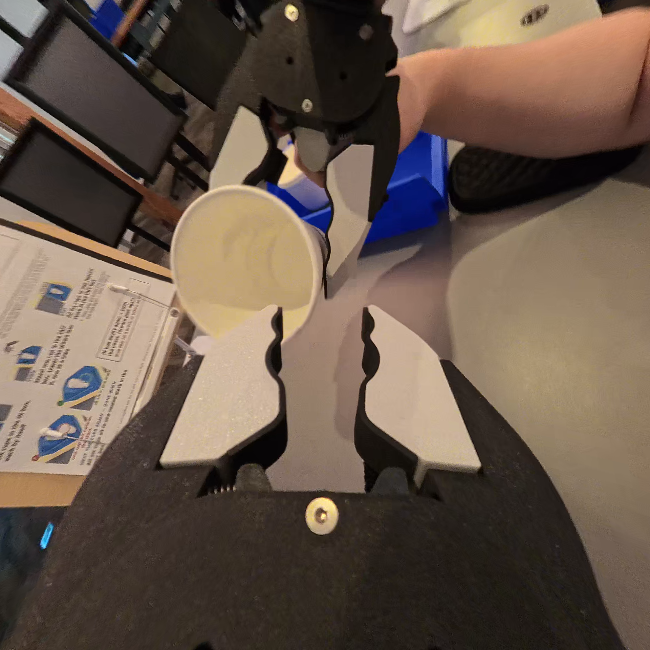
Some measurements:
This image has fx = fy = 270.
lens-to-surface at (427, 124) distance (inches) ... 9.0
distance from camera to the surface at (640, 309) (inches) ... 9.6
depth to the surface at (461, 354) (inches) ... 12.3
